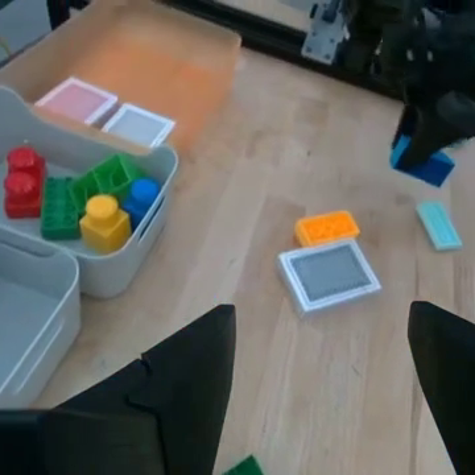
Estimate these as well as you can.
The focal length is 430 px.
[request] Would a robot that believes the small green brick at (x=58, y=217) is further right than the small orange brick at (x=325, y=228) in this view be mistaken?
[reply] yes
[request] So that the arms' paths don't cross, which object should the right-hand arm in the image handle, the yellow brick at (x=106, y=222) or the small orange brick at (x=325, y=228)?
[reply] the small orange brick
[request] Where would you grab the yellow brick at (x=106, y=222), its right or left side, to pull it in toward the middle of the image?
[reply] right
